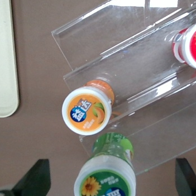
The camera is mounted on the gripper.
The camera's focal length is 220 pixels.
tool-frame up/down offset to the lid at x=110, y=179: 0.031 m down
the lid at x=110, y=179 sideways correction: 0.006 m left
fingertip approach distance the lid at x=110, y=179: 0.028 m
